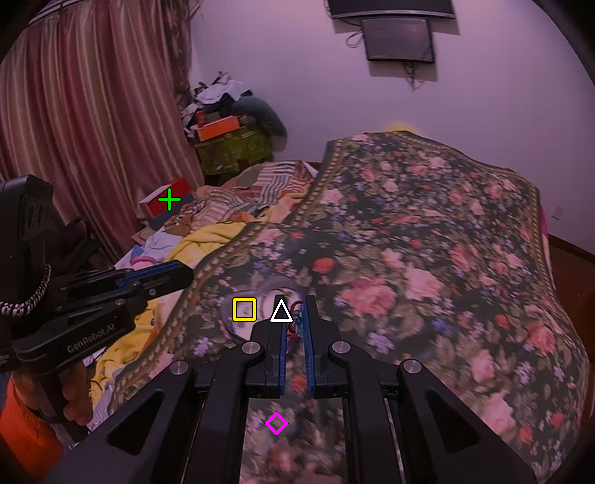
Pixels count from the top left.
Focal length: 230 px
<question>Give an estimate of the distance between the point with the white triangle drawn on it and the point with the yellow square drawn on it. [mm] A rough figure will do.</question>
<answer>169</answer>
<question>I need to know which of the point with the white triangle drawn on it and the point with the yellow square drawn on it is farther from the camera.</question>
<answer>point with the yellow square drawn on it</answer>
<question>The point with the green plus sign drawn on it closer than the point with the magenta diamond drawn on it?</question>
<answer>Nope</answer>
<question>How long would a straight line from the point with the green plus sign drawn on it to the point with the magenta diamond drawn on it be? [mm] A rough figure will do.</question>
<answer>1141</answer>
